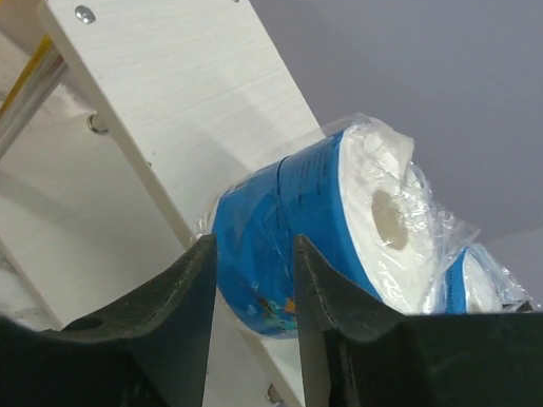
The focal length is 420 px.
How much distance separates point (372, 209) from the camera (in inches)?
7.97

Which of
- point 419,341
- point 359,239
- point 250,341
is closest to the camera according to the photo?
point 419,341

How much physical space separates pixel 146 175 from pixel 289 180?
95 millimetres

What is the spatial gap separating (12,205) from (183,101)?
0.284 m

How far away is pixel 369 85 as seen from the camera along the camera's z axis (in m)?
0.491

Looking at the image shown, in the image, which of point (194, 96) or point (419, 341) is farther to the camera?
point (194, 96)

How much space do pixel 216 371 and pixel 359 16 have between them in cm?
48.2

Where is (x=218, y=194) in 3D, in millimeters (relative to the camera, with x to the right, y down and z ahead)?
(-36, -6, 284)

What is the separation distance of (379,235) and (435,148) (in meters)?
0.379

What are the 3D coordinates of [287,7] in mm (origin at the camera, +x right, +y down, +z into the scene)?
(17, -214, 444)

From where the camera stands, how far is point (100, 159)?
539 mm

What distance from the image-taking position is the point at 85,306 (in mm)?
473

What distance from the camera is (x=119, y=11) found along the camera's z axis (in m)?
0.268

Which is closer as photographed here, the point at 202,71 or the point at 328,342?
the point at 328,342

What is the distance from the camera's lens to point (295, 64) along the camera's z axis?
0.493 m

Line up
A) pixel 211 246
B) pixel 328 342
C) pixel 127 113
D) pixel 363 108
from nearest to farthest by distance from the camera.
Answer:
pixel 328 342 < pixel 211 246 < pixel 127 113 < pixel 363 108

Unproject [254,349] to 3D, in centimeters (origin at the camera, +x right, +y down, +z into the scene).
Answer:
(-1.1, 9.7, 27.9)

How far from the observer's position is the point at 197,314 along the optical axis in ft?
0.345

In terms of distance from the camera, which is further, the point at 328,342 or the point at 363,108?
the point at 363,108

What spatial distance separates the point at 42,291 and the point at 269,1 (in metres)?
0.399

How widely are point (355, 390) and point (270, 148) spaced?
29.3cm

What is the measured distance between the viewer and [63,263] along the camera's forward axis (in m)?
0.470

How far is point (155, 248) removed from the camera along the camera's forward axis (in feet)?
1.838
